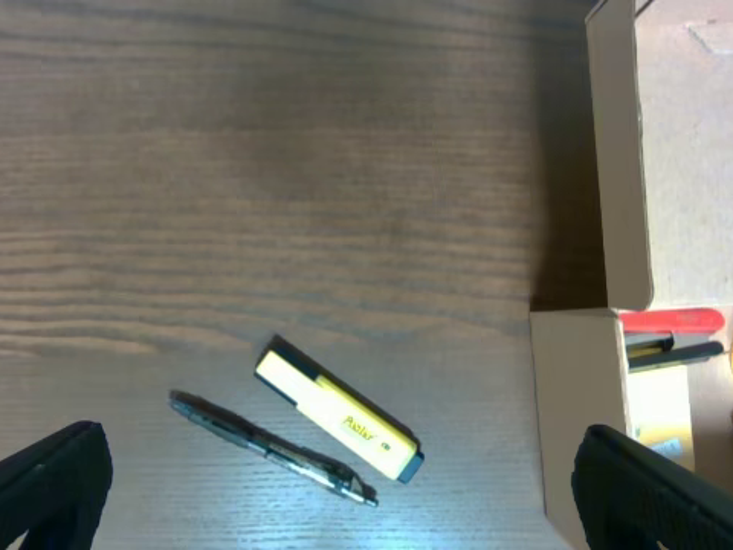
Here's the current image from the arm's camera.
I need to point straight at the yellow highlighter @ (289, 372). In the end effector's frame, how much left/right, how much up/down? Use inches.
Move the gripper 1.2 in to the left and 4.4 in down.
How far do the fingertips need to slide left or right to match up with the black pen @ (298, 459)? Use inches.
1.0 in to the left, approximately.
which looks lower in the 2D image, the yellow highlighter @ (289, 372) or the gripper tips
In the 2D image, the gripper tips appear lower than the yellow highlighter @ (289, 372).
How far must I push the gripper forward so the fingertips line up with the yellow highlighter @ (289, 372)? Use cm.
I'd say 17.3 cm.
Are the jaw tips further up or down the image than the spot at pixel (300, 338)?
In the image, the jaw tips appear further down.
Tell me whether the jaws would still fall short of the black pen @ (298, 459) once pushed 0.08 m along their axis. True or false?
True
